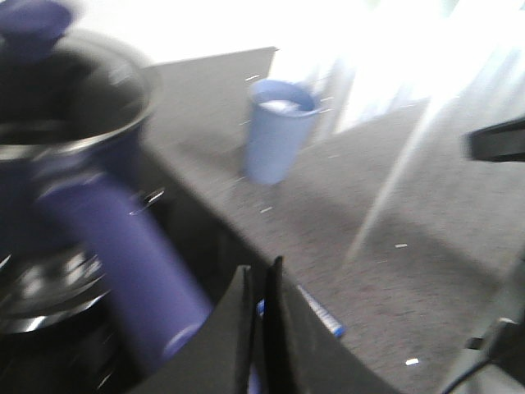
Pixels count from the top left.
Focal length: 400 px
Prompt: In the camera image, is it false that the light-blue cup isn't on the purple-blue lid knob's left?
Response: no

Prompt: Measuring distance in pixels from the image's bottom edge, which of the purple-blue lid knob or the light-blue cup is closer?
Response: the light-blue cup

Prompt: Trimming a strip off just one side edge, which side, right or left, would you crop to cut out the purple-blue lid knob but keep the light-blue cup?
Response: left

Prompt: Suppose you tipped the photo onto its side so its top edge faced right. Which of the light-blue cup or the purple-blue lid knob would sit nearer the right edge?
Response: the purple-blue lid knob

